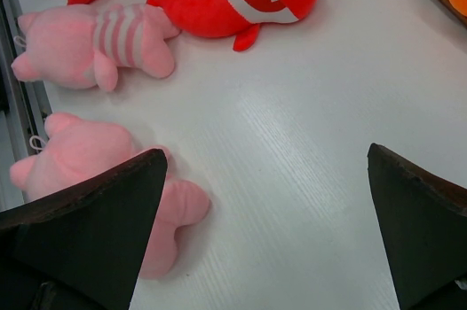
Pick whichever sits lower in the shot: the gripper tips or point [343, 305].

point [343, 305]

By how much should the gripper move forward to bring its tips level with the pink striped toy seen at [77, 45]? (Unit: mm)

242

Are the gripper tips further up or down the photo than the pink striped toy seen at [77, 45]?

down

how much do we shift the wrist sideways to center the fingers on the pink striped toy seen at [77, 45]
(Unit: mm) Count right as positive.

-230

